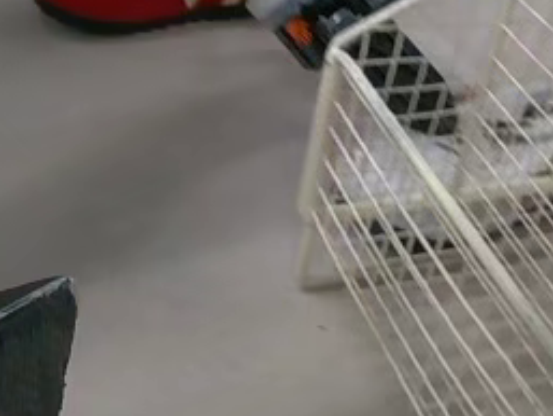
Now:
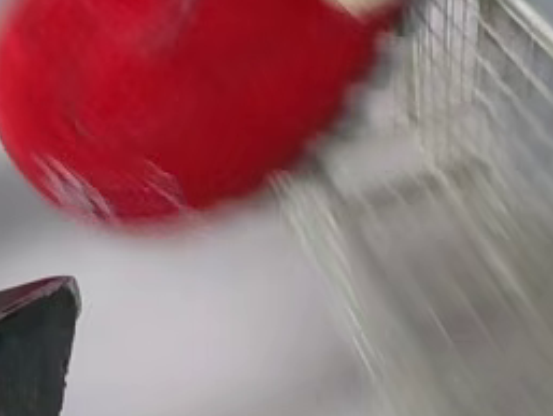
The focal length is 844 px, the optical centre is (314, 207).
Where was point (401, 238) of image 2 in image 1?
[455, 328]
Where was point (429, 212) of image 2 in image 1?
[482, 304]
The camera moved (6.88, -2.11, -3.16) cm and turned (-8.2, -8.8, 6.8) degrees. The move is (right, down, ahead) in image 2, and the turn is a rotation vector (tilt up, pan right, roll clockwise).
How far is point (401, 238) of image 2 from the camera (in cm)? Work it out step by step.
Same point in image 1: (455, 328)
Lens distortion: small
Without the rotation = (455, 328) rotated by (8.2, 8.8, -6.8) degrees = (598, 183)
Disparity in x = 598 − 401 = 197 px
Pixels from centre = 598 − 314 = 284 px
Depth = (focal length × move right − pixels from centre × move ahead) ÷ disparity = (844 × 6.88 − 284 × (-3.16)) ÷ 197 = (5806.72 − (-897.44)) ÷ 197 = 6704.16 ÷ 197 = 34.0 cm
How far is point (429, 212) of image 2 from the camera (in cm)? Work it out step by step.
Same point in image 1: (482, 304)
Lens distortion: small
Without the rotation = (482, 304) rotated by (8.2, 8.8, -6.8) degrees = (625, 155)
Disparity in x = 625 − 429 = 196 px
Pixels from centre = 625 − 314 = 311 px
Depth = (focal length × move right − pixels from centre × move ahead) ÷ disparity = (844 × 6.88 − 311 × (-3.16)) ÷ 196 = (5806.72 − (-982.76)) ÷ 196 = 6789.48 ÷ 196 = 34.6 cm
